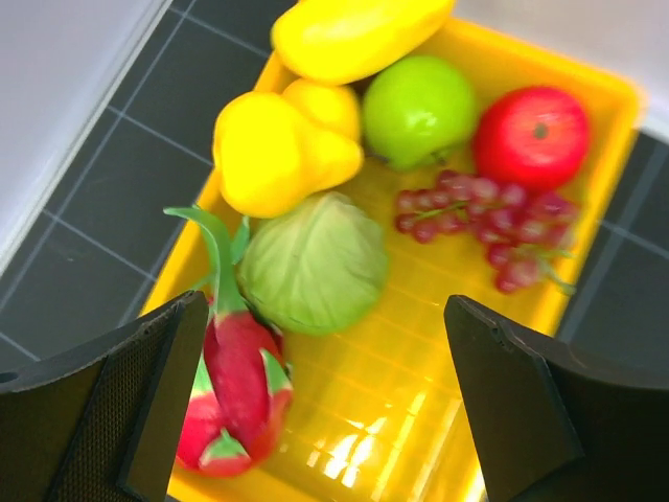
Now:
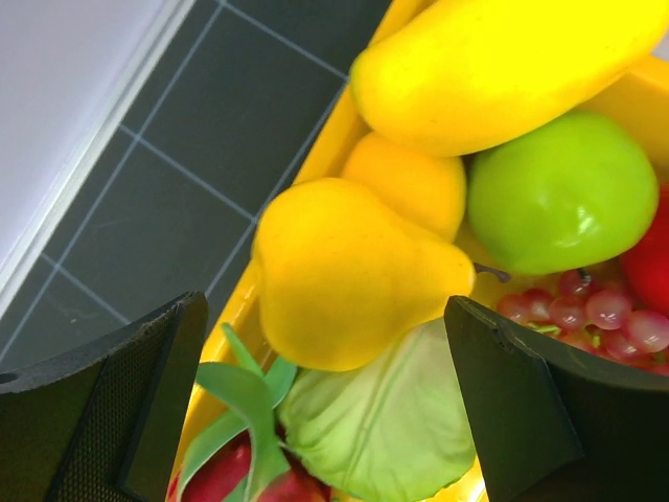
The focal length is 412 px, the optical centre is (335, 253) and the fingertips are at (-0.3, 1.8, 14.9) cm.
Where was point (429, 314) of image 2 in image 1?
[334, 178]
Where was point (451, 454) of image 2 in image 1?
[357, 274]
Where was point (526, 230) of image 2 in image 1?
[397, 128]
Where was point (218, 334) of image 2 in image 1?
[191, 225]
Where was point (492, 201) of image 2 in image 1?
[376, 113]
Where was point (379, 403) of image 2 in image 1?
[305, 237]
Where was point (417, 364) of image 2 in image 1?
[329, 215]
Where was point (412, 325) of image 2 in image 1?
[324, 187]
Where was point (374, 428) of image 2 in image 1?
[302, 256]
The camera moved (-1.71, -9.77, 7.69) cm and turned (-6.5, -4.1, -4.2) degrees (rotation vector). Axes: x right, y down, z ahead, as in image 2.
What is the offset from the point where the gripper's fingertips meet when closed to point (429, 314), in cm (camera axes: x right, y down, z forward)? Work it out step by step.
Same point in image 1: (334, 178)
Lens distortion: small
Corrected for the turn = (334, 178) rotated by (6.5, 4.1, 4.2) degrees = (371, 129)
Disparity in y = 129 - 314 = -185 px
Pixels from centre = 129 - 253 = -124 px
Depth = (focal length · move down - pixels from centre · move ahead) / disparity = (412 · (-9.77) - (-124) · 7.69) / (-185) = (-4025.24 - (-953.56)) / (-185) = -3071.68 / (-185) = 16.6 cm
Right of the camera = (x - centre x) · depth / focal length = (429 - 335) · 16.6 / 412 = 3.8 cm
Down from the camera = (y - centre y) · depth / focal length = (314 - 253) · 16.6 / 412 = 2.5 cm
Offset = (right, down, depth) - fingertips = (3.8, 2.5, 16.6) - (-0.3, 1.8, 14.9) = (4.1, 0.7, 1.7) cm
Between the fingers? maybe
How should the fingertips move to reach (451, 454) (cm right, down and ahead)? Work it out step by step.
Same point in image 1: (357, 274)
Lens distortion: small
Corrected for the turn = (357, 274) rotated by (6.5, 4.1, 4.2) degrees = (387, 230)
Disparity in y = 230 - 454 = -224 px
Pixels from centre = 230 - 253 = -23 px
Depth = (focal length · move down - pixels from centre · move ahead) / disparity = (412 · (-9.77) - (-23) · 7.69) / (-224) = (-4025.24 - (-176.87)) / (-224) = -3848.37 / (-224) = 17.2 cm
Right of the camera = (x - centre x) · depth / focal length = (451 - 335) · 17.2 / 412 = 4.8 cm
Down from the camera = (y - centre y) · depth / focal length = (454 - 253) · 17.2 / 412 = 8.4 cm
Offset = (right, down, depth) - fingertips = (4.8, 8.4, 17.2) - (-0.3, 1.8, 14.9) = (5.1, 6.6, 2.3) cm
Between the fingers? no
